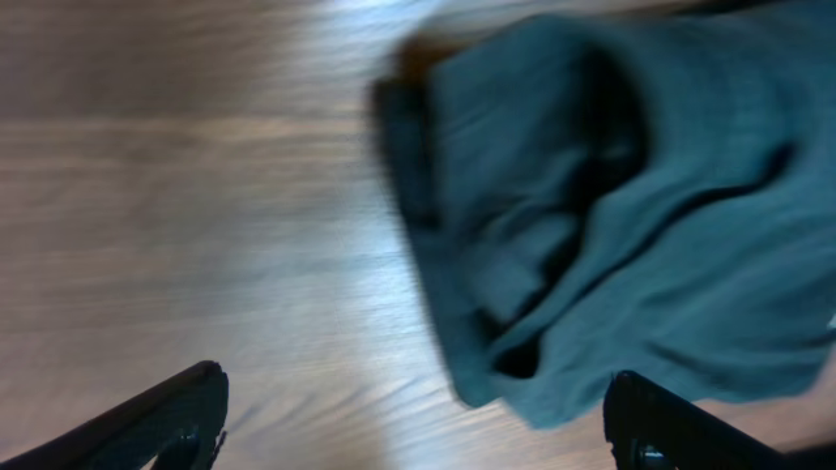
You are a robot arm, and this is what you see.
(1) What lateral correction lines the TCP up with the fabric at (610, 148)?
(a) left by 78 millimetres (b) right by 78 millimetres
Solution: b
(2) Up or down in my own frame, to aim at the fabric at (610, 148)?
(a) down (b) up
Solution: b
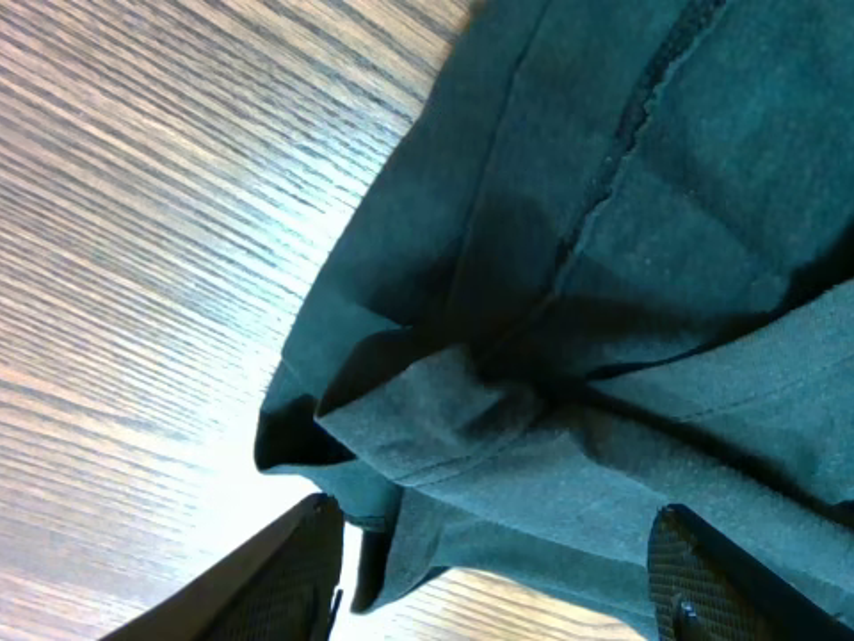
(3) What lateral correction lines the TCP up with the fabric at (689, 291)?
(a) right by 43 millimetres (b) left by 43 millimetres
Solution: a
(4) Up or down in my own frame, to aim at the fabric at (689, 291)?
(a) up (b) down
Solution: a
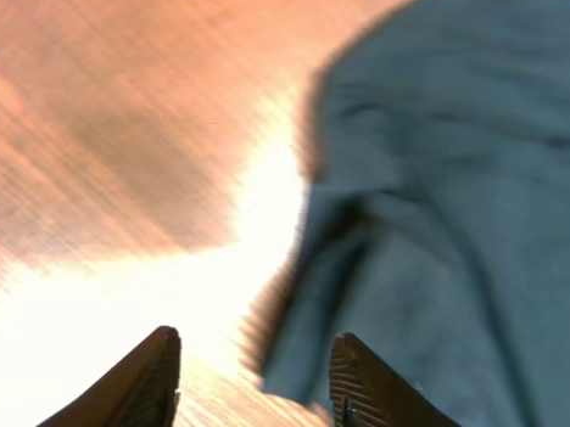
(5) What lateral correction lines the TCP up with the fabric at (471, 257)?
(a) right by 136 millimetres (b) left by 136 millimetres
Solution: a
